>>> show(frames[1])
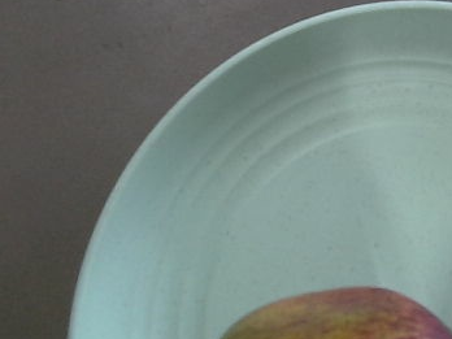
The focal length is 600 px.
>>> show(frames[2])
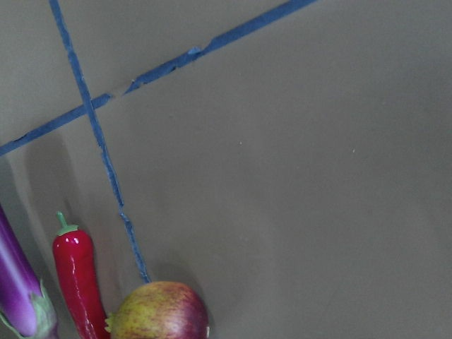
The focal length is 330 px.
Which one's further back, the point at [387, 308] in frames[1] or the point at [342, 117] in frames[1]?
the point at [342, 117] in frames[1]
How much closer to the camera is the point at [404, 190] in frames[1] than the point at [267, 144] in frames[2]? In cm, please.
5.4 centimetres
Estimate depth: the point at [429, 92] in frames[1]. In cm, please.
21.6 centimetres
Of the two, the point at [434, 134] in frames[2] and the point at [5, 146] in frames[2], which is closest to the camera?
the point at [434, 134] in frames[2]
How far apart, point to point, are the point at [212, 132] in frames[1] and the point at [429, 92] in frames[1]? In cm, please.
8.2 centimetres
